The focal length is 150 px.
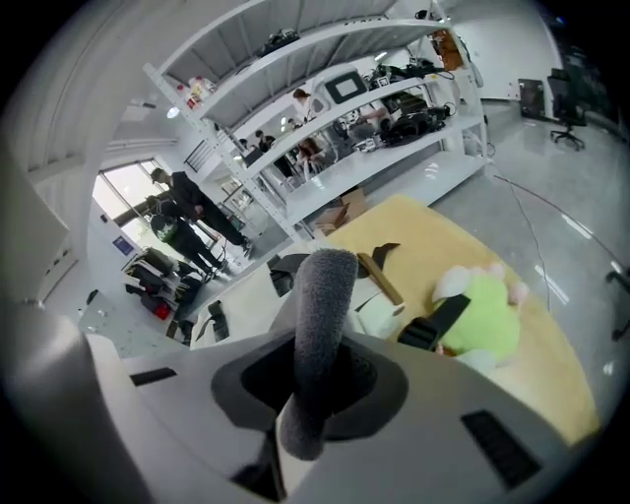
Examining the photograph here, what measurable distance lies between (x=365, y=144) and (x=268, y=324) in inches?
51.59

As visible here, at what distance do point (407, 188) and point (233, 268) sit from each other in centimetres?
238.1

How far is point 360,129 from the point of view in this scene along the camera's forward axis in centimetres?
161.7

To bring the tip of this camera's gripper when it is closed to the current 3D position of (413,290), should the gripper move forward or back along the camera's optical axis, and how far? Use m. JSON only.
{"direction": "forward", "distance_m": 0.086}

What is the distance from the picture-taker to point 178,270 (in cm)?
256.9

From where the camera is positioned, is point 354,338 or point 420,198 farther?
point 420,198

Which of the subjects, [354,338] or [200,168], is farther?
[200,168]

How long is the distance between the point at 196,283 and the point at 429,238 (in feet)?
11.856

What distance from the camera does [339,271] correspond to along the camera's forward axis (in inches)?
3.01

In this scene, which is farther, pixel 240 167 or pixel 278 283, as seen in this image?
pixel 240 167

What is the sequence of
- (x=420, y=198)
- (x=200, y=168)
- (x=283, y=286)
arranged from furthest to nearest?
1. (x=200, y=168)
2. (x=420, y=198)
3. (x=283, y=286)

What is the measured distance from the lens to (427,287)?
183mm

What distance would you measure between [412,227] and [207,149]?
7.278 m

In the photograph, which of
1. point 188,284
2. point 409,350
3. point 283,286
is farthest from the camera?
point 188,284

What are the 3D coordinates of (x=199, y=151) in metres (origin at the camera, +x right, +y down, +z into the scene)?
(-4.541, -4.150, 4.286)

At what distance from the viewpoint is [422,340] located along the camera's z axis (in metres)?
0.108

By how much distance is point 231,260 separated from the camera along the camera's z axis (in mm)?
2345

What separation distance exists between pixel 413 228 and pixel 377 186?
1497 millimetres

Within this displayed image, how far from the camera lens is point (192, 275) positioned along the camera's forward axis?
2.779 m

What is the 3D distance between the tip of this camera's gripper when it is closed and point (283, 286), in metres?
0.113

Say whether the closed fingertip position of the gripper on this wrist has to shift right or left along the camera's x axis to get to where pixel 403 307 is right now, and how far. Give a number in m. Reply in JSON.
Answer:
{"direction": "right", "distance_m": 0.102}

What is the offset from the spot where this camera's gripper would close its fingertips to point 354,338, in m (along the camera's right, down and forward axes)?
(0.032, -0.002, -0.023)

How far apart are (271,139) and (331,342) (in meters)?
4.465

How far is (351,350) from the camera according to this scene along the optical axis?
71mm

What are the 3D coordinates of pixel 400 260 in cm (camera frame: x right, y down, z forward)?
(15.0, 0.8, 23.8)

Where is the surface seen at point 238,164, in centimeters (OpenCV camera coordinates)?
(-38.9, -47.0, 65.1)

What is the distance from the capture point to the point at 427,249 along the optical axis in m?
0.218
